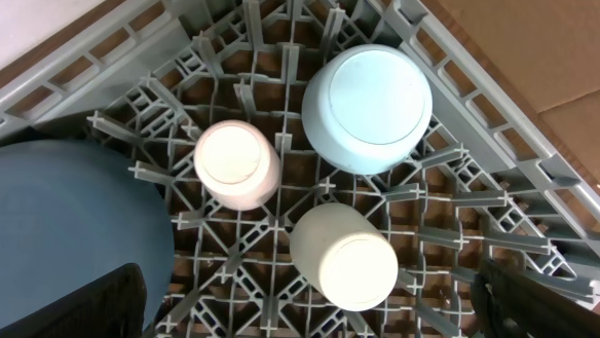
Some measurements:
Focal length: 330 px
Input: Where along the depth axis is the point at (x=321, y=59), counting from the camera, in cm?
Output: 36.2 cm.
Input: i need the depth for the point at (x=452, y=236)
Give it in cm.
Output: 31.0 cm.
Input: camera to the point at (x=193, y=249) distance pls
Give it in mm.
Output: 335 mm.
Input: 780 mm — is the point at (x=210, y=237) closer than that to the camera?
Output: Yep.
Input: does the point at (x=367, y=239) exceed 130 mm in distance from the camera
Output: Yep.
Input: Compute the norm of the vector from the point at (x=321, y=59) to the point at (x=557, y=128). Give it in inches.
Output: 11.1 in.
